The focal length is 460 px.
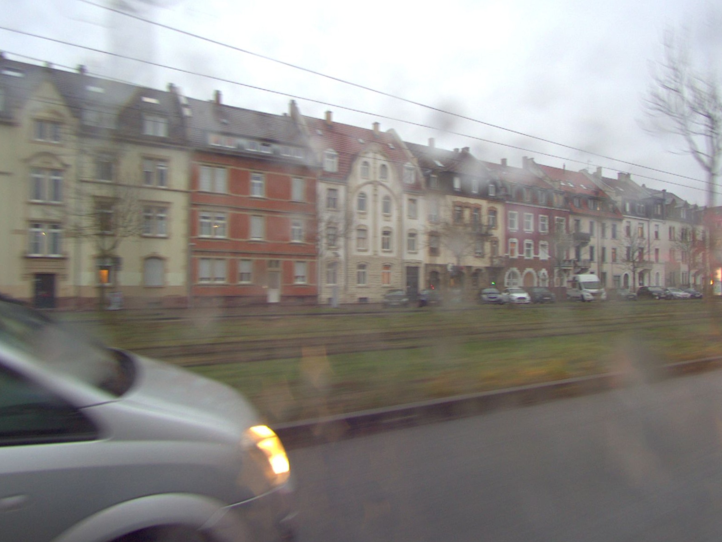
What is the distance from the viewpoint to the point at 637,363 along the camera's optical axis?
24.4ft

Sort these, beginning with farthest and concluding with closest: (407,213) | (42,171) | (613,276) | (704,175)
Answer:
1. (613,276)
2. (407,213)
3. (42,171)
4. (704,175)

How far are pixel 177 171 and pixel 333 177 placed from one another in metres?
13.5

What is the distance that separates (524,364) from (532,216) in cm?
5339

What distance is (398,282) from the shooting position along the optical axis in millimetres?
45252

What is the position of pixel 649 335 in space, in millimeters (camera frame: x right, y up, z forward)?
(6729, -1448, 10697)

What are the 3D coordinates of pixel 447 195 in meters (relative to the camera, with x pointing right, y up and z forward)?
(9.29, 7.80, 48.86)

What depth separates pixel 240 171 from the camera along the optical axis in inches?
1474

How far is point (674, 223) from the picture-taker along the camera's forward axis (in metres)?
73.9

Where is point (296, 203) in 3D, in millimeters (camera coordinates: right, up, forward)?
(-5679, 5703, 39986)

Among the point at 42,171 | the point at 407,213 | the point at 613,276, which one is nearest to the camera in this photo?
the point at 42,171

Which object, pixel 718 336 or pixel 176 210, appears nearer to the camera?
pixel 718 336

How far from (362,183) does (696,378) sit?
37909 millimetres

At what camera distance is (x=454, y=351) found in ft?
29.1

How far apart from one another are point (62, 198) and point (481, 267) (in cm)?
3927

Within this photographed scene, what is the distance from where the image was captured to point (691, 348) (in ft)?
28.9

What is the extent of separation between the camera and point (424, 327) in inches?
570

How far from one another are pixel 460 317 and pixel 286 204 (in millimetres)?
24581

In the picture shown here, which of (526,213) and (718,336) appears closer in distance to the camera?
(718,336)

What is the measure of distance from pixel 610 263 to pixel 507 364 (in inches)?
2589

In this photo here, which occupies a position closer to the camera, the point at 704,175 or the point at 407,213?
the point at 704,175

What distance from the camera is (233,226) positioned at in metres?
37.0

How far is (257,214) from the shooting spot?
38286 millimetres
